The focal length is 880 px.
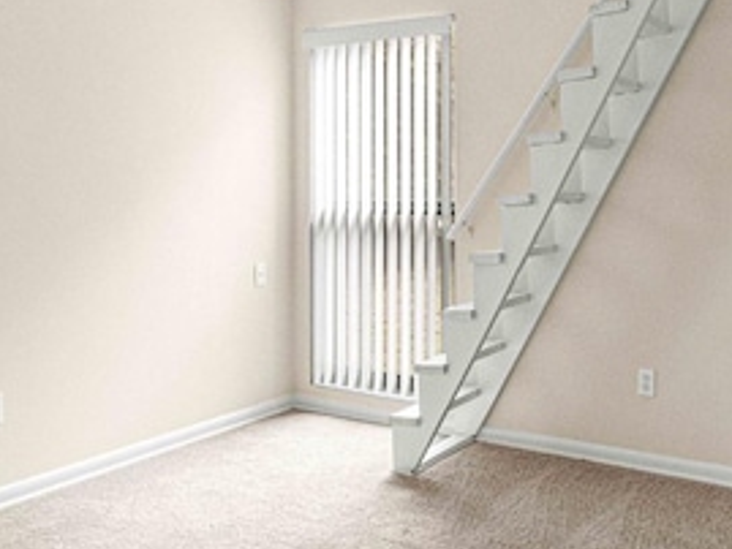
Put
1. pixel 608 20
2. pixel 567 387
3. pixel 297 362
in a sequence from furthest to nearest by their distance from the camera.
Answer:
pixel 297 362
pixel 567 387
pixel 608 20

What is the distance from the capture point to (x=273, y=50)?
15.7 feet

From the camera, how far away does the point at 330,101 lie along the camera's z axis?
15.7 ft

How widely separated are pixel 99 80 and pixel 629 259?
2.43 metres

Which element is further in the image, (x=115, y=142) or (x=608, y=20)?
(x=115, y=142)

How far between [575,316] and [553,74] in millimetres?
1106

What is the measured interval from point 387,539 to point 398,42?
2.43m

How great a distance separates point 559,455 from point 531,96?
1.66 metres

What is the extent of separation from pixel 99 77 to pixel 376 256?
1.58 metres

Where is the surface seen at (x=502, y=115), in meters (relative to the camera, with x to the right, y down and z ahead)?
(0.65, -0.76, 4.12)

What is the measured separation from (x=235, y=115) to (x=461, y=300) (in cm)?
149

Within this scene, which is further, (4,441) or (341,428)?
(341,428)

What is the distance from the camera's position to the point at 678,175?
11.7 ft

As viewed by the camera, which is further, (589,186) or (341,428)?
(341,428)

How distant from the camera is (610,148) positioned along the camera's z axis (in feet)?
12.1

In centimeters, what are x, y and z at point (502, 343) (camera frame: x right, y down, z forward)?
(65, 32, 411)

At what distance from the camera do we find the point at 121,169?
414cm

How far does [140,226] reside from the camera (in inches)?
167

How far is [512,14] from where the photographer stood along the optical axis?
4.01m

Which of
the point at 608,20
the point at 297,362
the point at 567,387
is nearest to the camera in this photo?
the point at 608,20

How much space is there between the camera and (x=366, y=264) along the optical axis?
474 cm

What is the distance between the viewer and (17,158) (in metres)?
3.77
